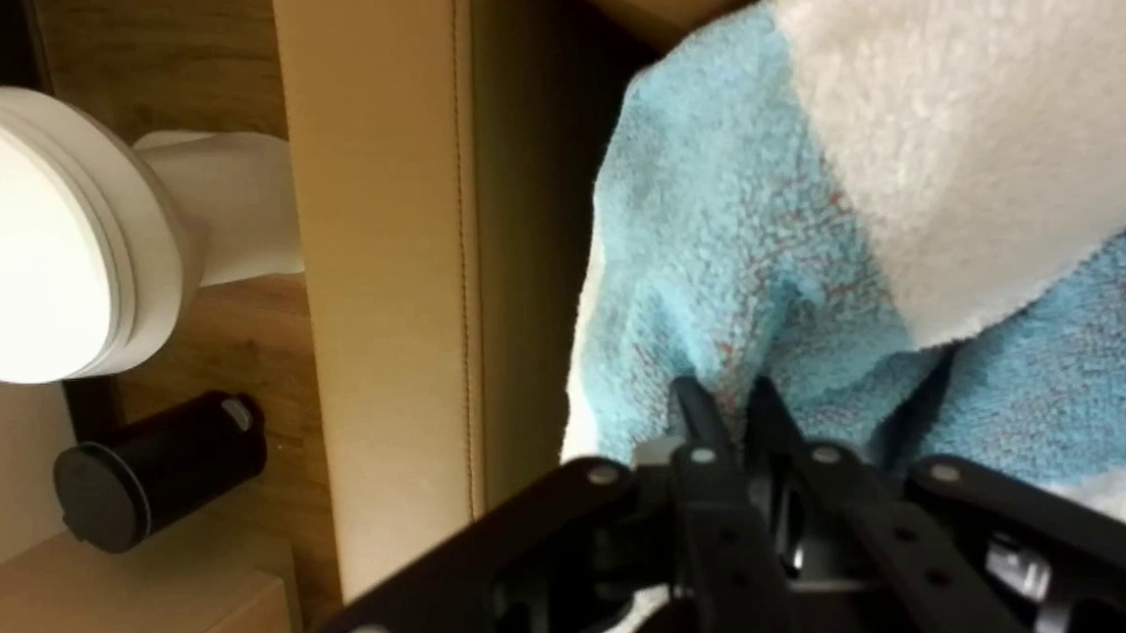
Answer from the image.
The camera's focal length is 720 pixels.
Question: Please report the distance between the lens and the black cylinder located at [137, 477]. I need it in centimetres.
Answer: 121.0 centimetres

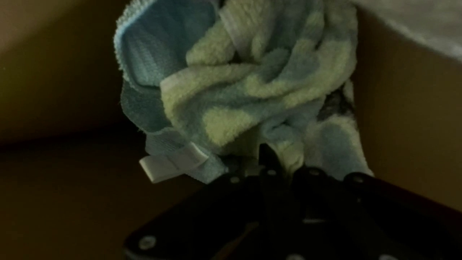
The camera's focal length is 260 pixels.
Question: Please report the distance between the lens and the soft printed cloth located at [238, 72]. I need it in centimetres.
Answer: 13.3 centimetres

